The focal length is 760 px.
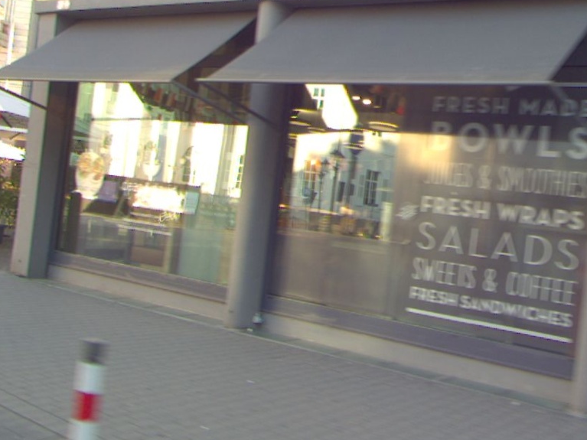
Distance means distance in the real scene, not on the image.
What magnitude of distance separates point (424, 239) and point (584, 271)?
1830 millimetres

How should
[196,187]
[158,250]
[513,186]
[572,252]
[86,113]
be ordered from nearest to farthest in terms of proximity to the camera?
[572,252]
[513,186]
[86,113]
[158,250]
[196,187]

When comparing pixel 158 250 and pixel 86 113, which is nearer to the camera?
pixel 86 113

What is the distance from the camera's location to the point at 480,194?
25.2 ft

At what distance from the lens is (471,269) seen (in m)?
7.69

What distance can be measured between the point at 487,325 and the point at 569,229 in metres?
1.28

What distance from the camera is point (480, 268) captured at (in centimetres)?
763

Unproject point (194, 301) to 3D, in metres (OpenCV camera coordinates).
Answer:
(-1.25, 1.04, 10.27)

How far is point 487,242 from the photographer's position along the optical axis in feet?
24.8

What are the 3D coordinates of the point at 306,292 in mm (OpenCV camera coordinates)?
(174, 833, 9100)

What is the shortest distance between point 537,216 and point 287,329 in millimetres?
3395

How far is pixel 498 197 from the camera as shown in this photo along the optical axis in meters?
7.53

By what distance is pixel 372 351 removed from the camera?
8.34 metres

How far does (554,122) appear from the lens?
23.6 feet

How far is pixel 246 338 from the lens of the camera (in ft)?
28.9

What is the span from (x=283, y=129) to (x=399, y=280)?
95.6 inches

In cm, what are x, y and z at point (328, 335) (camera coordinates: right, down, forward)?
(43, 129, 879)

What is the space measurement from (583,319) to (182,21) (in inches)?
261

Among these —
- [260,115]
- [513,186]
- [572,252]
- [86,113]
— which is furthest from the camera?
[86,113]

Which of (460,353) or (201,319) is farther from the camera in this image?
(201,319)

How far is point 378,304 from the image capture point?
8.40m

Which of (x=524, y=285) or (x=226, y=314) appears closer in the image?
(x=524, y=285)

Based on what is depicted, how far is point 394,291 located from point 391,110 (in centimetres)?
268
